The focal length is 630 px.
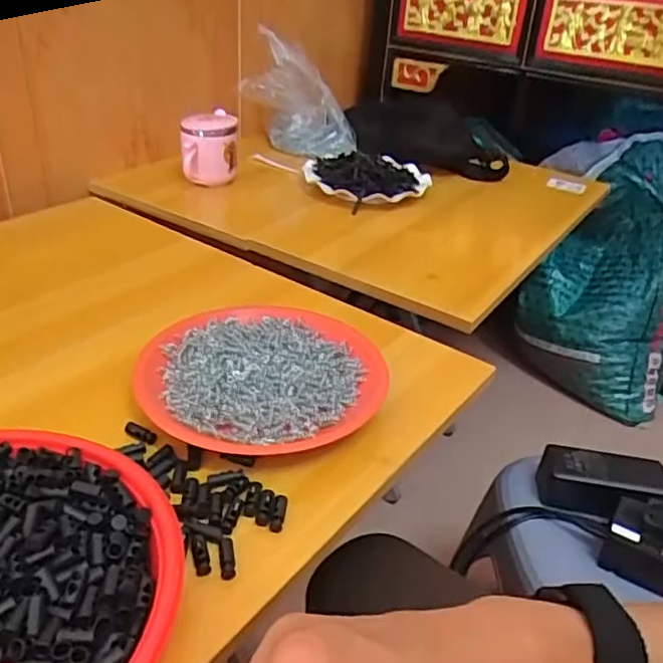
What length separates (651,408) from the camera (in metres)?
1.312

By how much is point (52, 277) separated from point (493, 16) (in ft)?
2.864

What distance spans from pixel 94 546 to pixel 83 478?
2.00 inches

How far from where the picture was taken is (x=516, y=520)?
0.685 metres

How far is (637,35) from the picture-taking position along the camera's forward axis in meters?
1.050

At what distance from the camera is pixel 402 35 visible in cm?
125.4

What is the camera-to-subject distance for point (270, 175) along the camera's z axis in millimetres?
929

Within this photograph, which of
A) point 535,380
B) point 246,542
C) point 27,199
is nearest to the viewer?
point 246,542

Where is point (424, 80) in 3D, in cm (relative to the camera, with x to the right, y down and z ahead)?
(18.3, -49.3, 123.7)

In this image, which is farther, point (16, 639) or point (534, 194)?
point (534, 194)

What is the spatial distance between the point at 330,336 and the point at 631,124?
1.043 metres

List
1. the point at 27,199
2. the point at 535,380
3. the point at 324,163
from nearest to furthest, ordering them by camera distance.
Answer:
the point at 27,199
the point at 324,163
the point at 535,380

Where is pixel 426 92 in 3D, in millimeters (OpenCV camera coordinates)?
(195, -490, 1290)

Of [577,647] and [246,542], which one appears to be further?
[246,542]

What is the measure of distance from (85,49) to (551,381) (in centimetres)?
106.2

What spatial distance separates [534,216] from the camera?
0.957 meters

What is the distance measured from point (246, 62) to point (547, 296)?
0.783 m

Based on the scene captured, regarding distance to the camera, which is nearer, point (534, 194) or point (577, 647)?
point (577, 647)

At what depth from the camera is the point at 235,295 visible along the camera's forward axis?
690 mm

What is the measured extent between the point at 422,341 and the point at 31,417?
13.64 inches

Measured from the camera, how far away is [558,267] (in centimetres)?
136.1

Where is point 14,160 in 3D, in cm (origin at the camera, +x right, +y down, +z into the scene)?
(-40.3, -21.8, 79.9)

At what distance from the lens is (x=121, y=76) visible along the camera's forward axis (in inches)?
35.57
